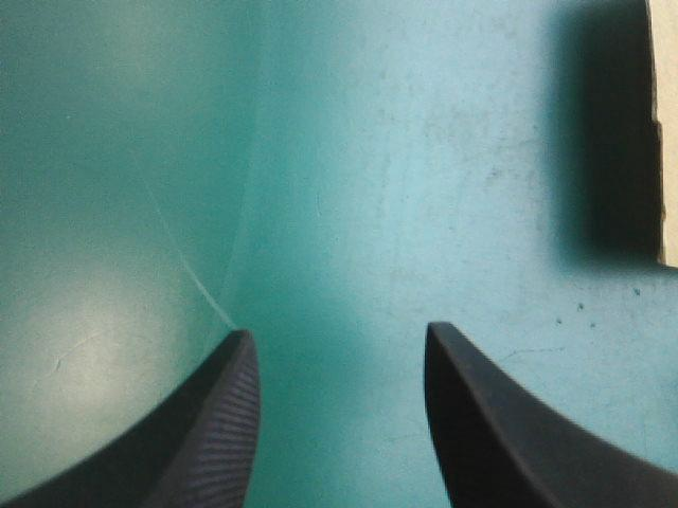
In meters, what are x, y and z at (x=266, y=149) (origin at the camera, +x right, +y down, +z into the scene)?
(-0.036, -0.042, 0.278)

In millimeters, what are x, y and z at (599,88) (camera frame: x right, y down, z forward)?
(144, -76, 289)

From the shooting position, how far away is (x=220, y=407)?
0.088 metres

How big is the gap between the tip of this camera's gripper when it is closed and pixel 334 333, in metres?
0.145

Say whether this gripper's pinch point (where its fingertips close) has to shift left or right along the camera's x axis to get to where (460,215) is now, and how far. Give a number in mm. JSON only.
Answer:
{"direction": "right", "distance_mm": 64}

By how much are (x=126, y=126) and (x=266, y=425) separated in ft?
0.558

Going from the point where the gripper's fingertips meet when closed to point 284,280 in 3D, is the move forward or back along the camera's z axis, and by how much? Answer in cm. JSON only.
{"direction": "forward", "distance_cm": 14.7}

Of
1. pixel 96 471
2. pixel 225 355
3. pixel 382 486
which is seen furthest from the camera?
pixel 382 486

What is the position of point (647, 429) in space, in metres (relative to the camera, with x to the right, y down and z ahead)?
(0.154, 0.099, 0.261)

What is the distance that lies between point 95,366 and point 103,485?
0.215 m

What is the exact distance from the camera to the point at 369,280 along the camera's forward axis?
10.56 inches

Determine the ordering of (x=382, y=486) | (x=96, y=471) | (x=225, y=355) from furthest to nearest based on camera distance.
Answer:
(x=382, y=486) > (x=225, y=355) > (x=96, y=471)

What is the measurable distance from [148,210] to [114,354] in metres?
0.073

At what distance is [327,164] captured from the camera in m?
0.278

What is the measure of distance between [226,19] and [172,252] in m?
0.131

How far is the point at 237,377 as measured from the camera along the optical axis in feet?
0.323

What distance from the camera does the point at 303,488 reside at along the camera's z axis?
0.823 feet

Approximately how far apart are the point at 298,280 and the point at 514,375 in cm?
11.8

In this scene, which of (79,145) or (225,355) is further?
(79,145)

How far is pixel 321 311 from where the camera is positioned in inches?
10.43

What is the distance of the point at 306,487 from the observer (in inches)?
9.88

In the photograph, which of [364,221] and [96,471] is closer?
[96,471]

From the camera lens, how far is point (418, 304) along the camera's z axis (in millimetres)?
267

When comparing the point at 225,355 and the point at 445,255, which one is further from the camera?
the point at 445,255

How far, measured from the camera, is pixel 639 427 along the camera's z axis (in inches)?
10.27

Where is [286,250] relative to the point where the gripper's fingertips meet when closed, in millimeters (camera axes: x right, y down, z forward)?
(-26, -20, 150)

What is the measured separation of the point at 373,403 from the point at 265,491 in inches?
2.56
